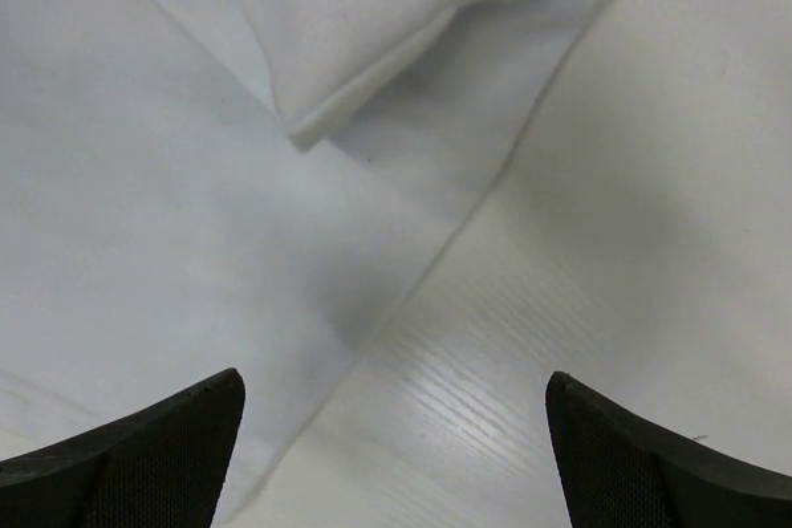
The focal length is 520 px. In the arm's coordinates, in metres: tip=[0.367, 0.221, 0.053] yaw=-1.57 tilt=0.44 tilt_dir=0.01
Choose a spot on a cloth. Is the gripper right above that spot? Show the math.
Cloth: at (165, 246)
Spot straight below the gripper: (398, 323)
Offset right in the picture ~ -0.077 m
Offset up in the picture ~ 0.029 m
Picture right, in the arm's axes = (cos(yaw), sin(yaw)) = (cos(-1.57), sin(-1.57)) = (0.001, -1.000)
Picture up, in the arm's axes = (-sin(yaw), cos(yaw)) = (1.000, 0.001)
Move = offset right * picture right + offset up * picture up = -0.077 * (0.001, -1.000) + 0.029 * (1.000, 0.001) = (0.029, 0.077) m
New position = tip + move = (0.367, 0.221) + (0.029, 0.077) = (0.396, 0.298) m
Distance to move = sqrt(0.029**2 + 0.077**2) = 0.082 m
Lined up (within 0.02 m)? 0.082 >= 0.02, so no
